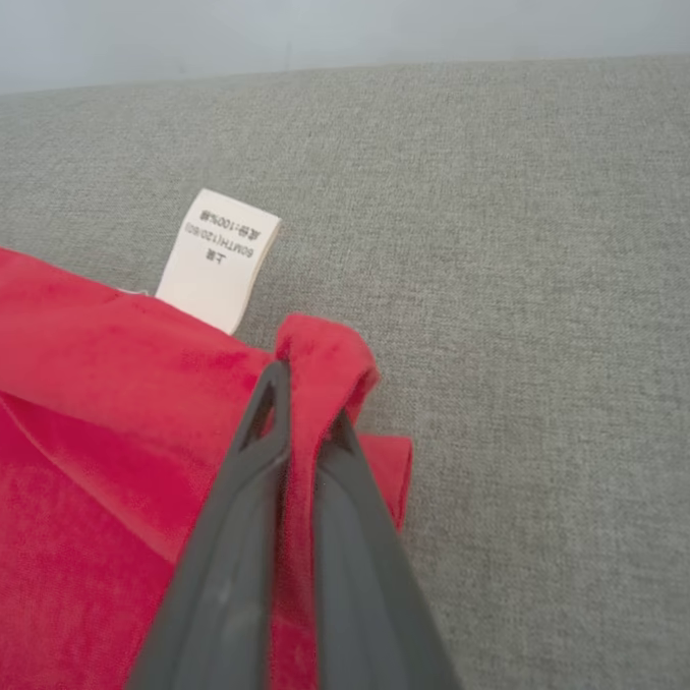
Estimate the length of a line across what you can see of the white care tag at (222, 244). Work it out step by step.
Physical size ≈ 3.1 cm
Opposite edges: (193, 315), (240, 201)
Apparent size = √((240 - 193)² + (315 - 201)²) = 123 px
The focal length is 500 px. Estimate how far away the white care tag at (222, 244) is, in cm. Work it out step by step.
Depth = focal length × physical size / apparent size = 500 × 3.1 / 123 = 12.6 cm
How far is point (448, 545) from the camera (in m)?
0.117
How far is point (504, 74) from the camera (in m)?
0.244
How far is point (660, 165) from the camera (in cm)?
17.8
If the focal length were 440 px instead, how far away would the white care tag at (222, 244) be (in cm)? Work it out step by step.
Depth = focal length × physical size / apparent size = 440 × 3.1 / 123 = 11.1 cm
